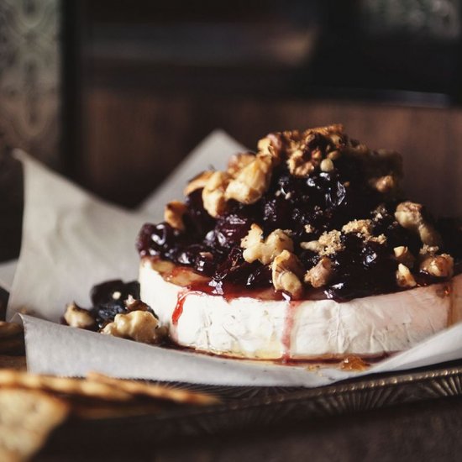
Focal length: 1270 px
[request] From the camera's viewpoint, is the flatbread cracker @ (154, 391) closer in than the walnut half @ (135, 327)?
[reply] Yes.
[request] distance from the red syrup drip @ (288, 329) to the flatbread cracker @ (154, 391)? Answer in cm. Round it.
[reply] 9cm.
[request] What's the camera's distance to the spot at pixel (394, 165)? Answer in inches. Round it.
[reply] 21in.
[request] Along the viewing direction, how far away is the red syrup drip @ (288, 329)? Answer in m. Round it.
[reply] 0.50m.
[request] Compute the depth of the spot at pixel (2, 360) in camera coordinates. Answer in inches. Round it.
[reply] 20in.
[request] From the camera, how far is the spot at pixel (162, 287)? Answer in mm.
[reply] 528mm.
